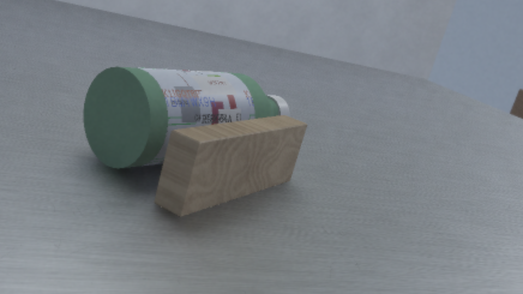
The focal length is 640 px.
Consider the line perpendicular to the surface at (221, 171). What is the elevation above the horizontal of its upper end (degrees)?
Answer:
0
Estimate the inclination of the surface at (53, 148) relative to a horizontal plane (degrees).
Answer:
0
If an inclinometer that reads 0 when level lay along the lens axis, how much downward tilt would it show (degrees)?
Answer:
15
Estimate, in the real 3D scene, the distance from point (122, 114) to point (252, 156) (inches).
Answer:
3
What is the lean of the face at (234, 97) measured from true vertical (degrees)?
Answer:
43
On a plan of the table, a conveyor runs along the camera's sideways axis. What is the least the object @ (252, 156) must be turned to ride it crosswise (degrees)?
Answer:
26
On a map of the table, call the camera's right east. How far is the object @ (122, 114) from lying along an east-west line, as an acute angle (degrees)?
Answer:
52
